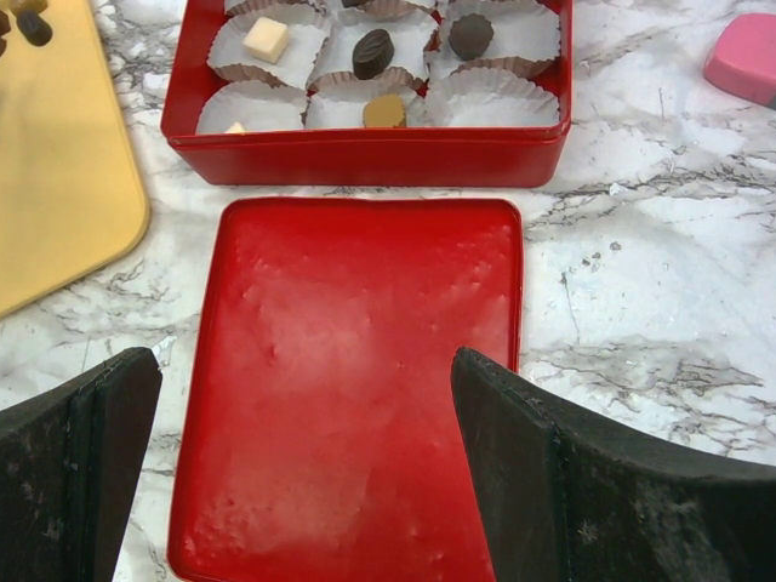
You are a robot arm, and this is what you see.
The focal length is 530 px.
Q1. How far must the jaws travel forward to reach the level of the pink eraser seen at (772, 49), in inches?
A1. 8.5 inches

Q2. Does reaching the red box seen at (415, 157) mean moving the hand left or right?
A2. right

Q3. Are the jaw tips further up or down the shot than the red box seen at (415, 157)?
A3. down

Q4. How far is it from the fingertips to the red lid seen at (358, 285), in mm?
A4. 197 millimeters

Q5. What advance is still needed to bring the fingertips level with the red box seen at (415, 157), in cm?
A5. 18.3 centimeters

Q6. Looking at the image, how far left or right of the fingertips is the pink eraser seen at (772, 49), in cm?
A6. right: 26.4 centimeters

